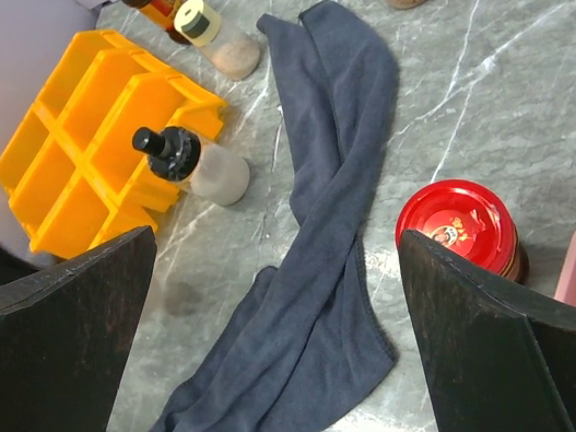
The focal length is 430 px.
Can you tell me the distance from the gripper's fingers to the cloth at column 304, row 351? 294 mm.
Would you need to slide right to line up with the red lid at column 457, row 212? (Y/N) Y.
How much reach is still needed along the approach axis to get level with the red lid at column 457, row 212? 66 mm.
